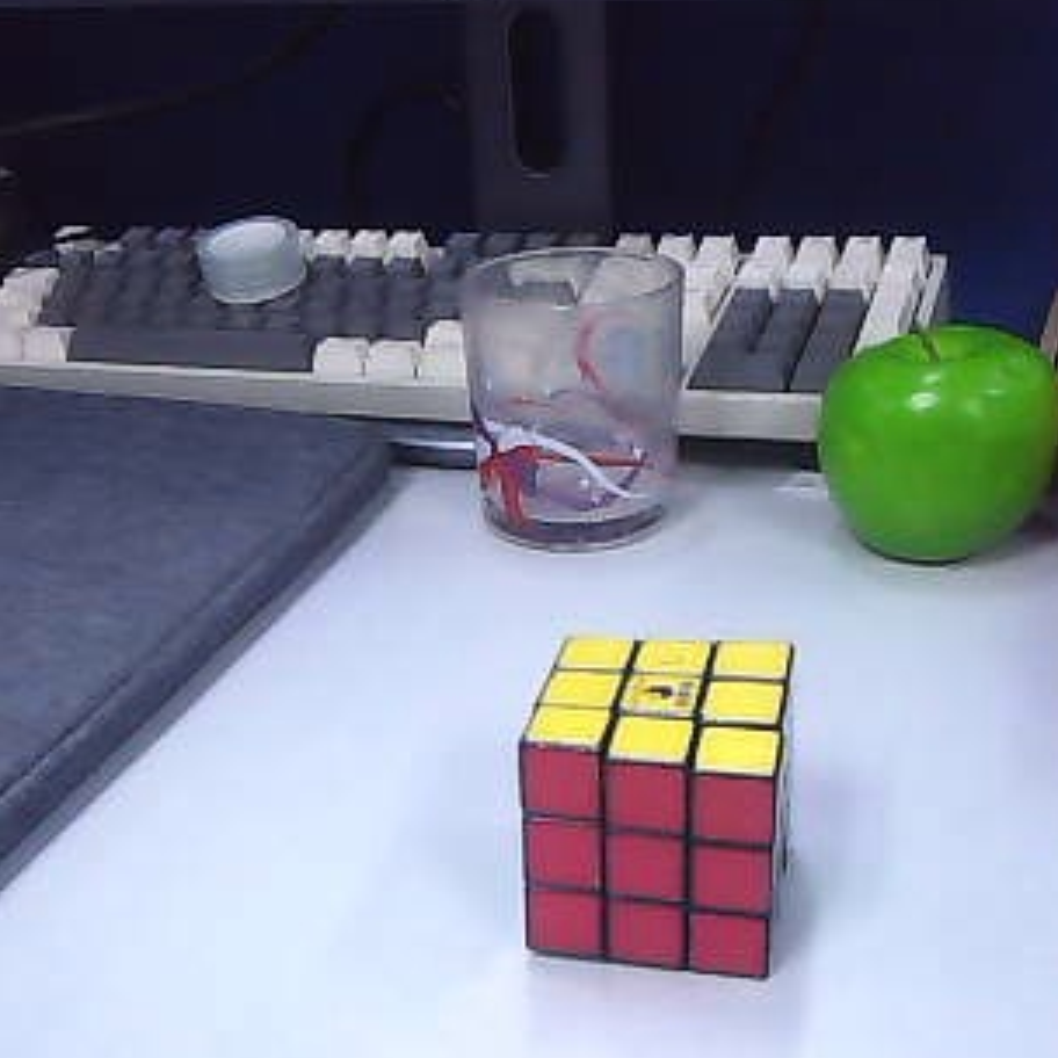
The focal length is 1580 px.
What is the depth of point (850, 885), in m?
0.39
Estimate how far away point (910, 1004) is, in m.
0.35
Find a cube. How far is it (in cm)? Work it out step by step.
Position in the image: (652, 749)
Edge pixels: (646, 965), (658, 638)
Apparent span = √((658 − 646)² + (965 − 638)²) = 327 px
Actual span ≈ 7.7 cm
Depth = focal length × actual span ÷ apparent span = 1580 × 7.7 ÷ 327 = 37.2 cm
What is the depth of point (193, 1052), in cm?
35.0
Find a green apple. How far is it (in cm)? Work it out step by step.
Position in the image: (937, 422)
Edge pixels: (919, 332), (970, 552)
Apparent span = √((970 − 919)² + (552 − 332)²) = 226 px
Actual span ≈ 7.5 cm
Depth = focal length × actual span ÷ apparent span = 1580 × 7.5 ÷ 226 = 52.4 cm
